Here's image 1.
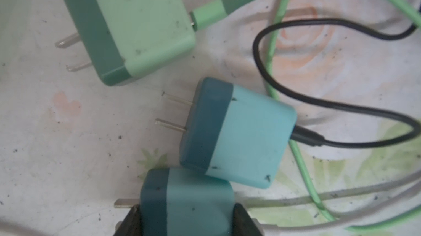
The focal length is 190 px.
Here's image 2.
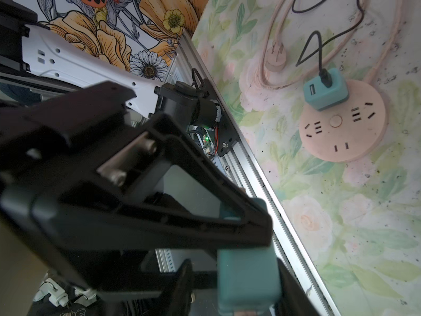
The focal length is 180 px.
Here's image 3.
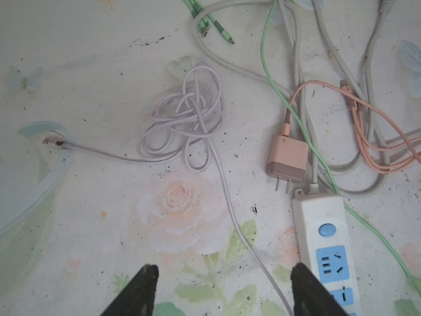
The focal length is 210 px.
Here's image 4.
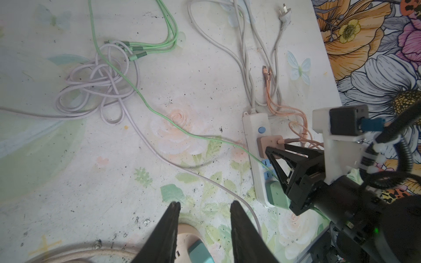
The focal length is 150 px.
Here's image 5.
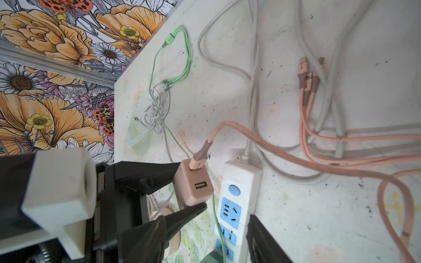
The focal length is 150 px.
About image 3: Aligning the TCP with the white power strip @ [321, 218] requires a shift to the right.
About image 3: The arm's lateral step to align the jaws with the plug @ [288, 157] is 7.7 centimetres right.
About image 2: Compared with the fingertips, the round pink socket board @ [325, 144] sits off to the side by 13.2 centimetres right.
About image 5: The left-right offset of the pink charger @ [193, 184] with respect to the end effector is 1.0 centimetres left.
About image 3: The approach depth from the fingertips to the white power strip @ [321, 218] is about 12.3 centimetres.
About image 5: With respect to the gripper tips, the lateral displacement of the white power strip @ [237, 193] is 4.7 centimetres right.
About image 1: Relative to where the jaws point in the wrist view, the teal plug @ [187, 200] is 1.7 centimetres up.
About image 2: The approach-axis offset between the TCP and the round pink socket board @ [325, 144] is 16.7 centimetres.
